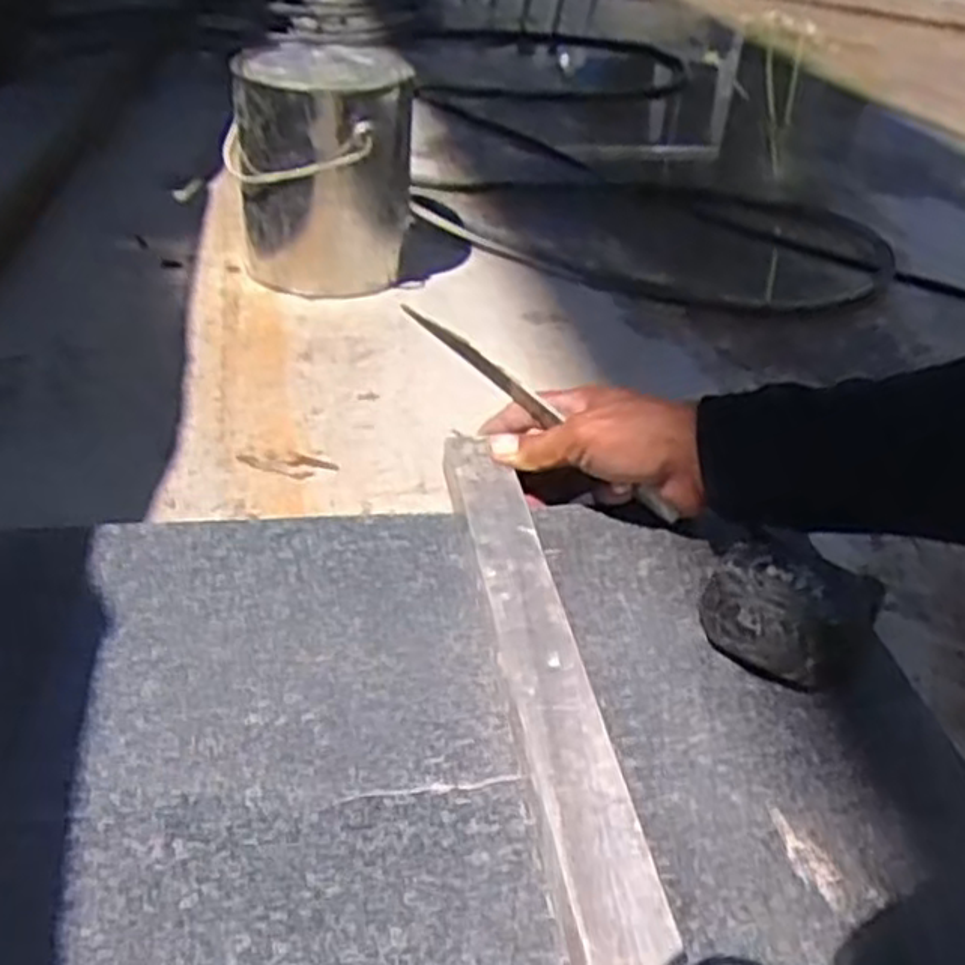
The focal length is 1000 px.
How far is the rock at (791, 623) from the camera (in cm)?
53.2
